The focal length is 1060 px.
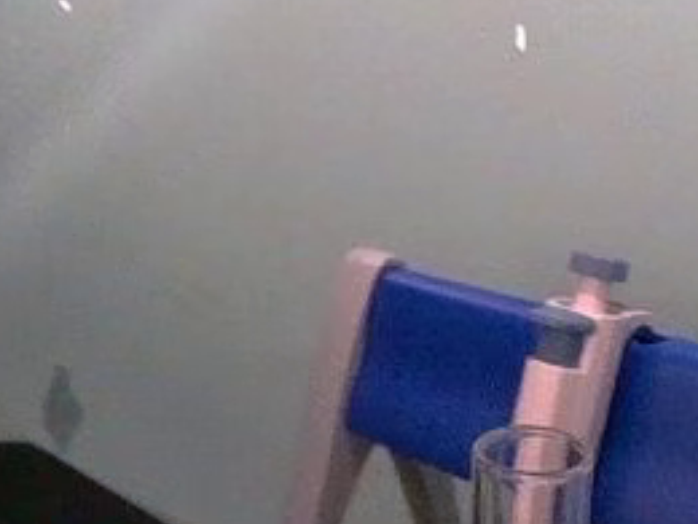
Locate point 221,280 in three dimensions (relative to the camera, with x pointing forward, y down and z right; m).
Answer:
(0.711, 0.012, -0.082)

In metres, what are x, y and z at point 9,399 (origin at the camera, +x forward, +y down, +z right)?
(0.983, 0.122, -0.299)

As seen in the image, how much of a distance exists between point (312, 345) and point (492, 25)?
23.6 cm

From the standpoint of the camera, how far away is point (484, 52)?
50.7 cm

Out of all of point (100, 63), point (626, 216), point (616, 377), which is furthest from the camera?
point (100, 63)

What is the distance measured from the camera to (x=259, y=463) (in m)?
0.711

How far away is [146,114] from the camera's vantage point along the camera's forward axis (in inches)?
29.38

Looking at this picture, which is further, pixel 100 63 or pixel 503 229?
pixel 100 63

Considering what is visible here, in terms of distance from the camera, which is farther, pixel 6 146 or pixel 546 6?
pixel 6 146

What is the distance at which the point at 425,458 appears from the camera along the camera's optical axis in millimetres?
398

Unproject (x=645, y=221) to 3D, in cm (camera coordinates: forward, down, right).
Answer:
(45.3, -1.8, 13.0)

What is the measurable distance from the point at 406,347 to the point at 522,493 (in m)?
0.273

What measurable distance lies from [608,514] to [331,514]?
0.136 meters

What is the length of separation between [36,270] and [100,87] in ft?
0.644

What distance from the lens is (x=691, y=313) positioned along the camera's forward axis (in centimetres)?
44.1

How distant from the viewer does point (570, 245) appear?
0.487 m

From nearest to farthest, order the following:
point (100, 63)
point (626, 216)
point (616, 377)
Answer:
1. point (616, 377)
2. point (626, 216)
3. point (100, 63)

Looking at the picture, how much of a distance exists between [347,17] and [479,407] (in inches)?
10.82

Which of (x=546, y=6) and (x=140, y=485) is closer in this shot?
(x=546, y=6)

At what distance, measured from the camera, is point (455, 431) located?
388 millimetres

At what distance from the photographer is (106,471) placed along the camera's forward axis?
0.868 m

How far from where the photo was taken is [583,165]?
473 millimetres

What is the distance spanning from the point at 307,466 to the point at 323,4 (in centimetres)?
27.4
